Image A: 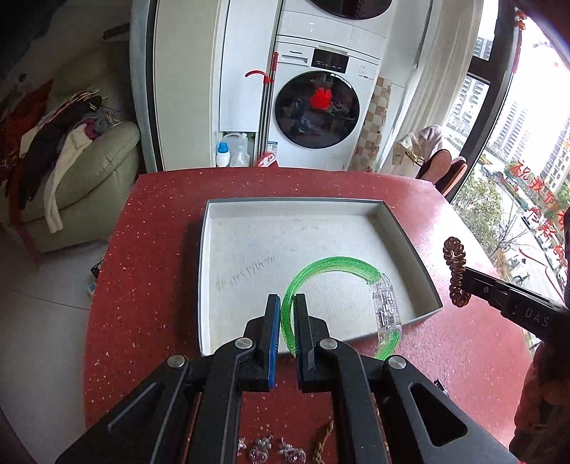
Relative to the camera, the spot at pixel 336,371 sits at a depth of 2.5 inches.
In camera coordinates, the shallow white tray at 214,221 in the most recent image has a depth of 12.2 inches.
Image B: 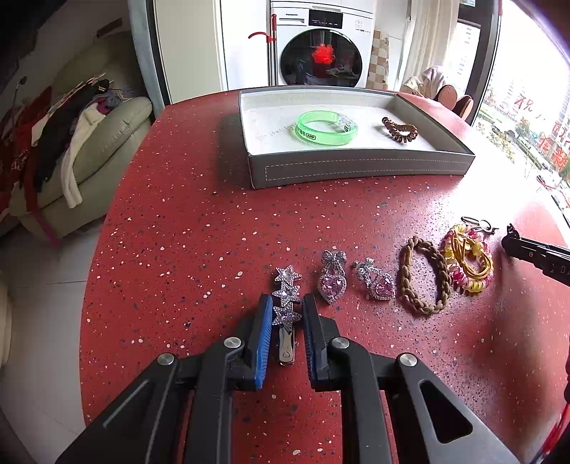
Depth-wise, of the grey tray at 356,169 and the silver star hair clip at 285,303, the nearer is the silver star hair clip.
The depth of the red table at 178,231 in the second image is 6.5 inches.
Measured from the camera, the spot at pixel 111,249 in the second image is 6.2 inches away.
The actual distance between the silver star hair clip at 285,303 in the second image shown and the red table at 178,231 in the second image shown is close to 4.3 inches.
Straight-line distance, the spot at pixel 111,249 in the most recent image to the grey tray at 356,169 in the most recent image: 9.5 inches.
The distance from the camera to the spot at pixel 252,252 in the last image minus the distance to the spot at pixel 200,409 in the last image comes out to 4.3 inches.
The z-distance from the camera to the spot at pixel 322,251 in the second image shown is 6.0 inches.
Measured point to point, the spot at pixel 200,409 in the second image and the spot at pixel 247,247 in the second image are 4.7 inches apart.
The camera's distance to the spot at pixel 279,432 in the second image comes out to 3.5 inches.
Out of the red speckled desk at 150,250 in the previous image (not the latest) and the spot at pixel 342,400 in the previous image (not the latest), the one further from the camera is the red speckled desk at 150,250 in the previous image (not the latest).
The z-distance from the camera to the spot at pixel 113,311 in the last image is 4.9 inches.
